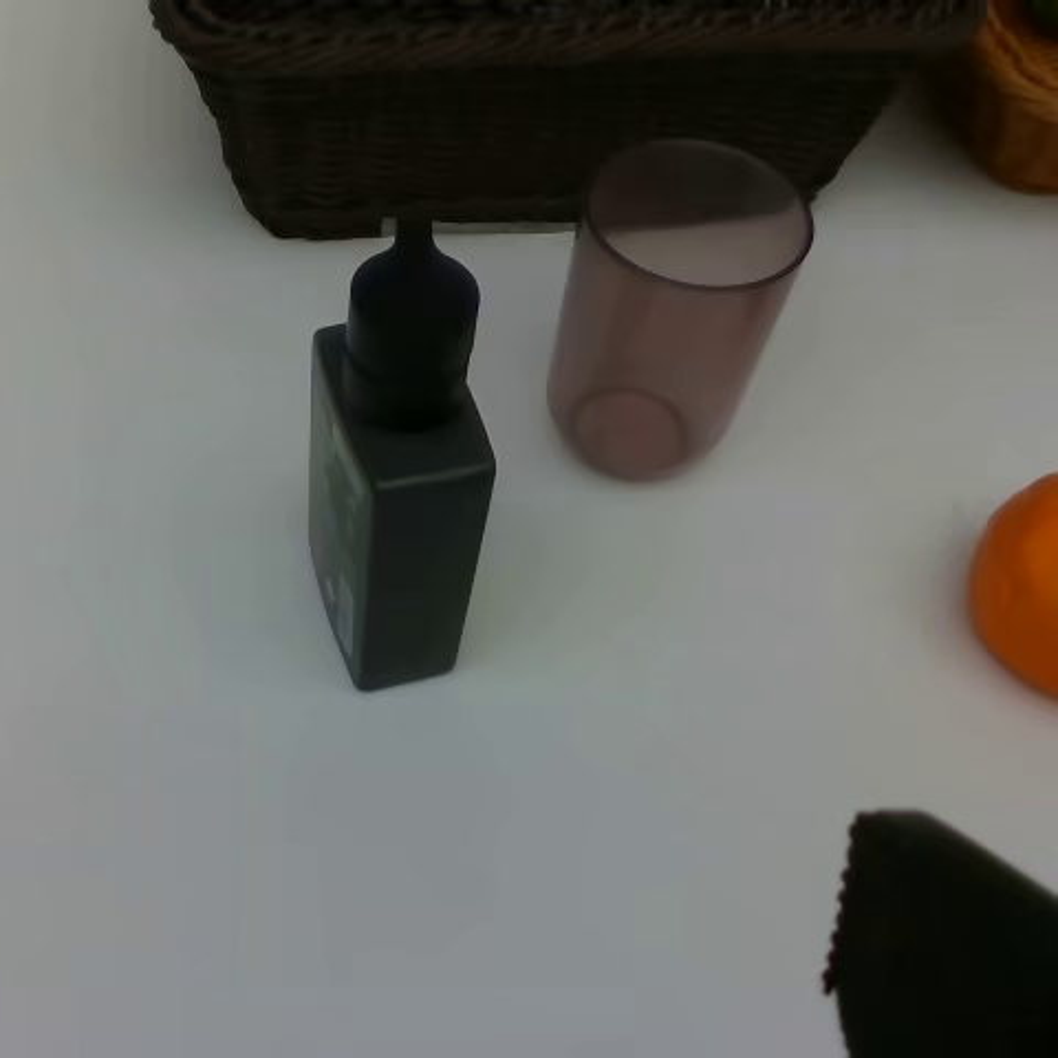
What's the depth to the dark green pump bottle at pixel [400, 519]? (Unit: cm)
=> 34.2cm
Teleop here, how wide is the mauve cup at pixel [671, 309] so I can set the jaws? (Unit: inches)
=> 2.6in
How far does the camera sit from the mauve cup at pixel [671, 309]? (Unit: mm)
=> 390mm
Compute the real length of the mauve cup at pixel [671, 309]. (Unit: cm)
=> 11.3cm
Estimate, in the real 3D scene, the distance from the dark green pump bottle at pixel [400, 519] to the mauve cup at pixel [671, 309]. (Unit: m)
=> 0.112m
